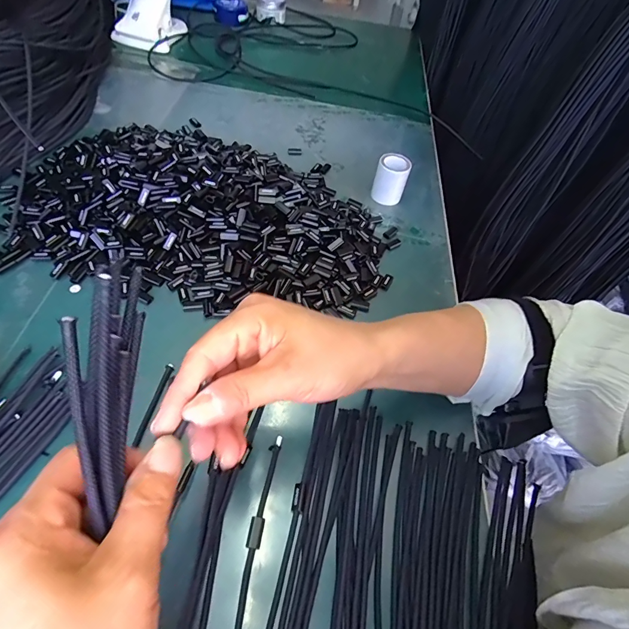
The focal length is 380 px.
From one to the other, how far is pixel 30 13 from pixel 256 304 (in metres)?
0.591

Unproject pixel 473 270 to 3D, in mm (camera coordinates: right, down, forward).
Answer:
(274, -76, 652)

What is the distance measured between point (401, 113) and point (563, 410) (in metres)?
0.566

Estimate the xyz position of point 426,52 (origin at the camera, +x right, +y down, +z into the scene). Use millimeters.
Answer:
(230, -537, 775)

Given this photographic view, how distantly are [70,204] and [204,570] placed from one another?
1.227 feet

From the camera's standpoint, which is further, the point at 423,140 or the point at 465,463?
the point at 423,140

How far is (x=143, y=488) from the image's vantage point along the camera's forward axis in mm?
160

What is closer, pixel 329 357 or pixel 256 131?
pixel 329 357

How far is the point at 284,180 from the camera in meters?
0.450

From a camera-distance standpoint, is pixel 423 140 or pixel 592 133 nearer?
pixel 592 133

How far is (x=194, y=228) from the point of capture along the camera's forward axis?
0.407 m

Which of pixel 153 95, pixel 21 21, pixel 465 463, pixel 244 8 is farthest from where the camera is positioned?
pixel 244 8

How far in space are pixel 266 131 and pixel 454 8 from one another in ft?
1.292

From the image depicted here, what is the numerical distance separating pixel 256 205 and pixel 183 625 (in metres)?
0.363

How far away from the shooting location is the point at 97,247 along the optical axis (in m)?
0.395

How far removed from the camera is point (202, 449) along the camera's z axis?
191 millimetres

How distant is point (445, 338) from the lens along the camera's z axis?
265 millimetres

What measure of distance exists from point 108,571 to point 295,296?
0.932 ft

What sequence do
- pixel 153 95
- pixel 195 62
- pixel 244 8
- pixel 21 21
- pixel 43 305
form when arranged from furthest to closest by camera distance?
1. pixel 244 8
2. pixel 195 62
3. pixel 153 95
4. pixel 21 21
5. pixel 43 305

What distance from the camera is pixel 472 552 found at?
0.919 ft

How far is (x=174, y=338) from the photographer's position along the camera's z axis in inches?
14.60

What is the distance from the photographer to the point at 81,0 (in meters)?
0.566

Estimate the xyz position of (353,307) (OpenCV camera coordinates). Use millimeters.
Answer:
(40, -7, 394)
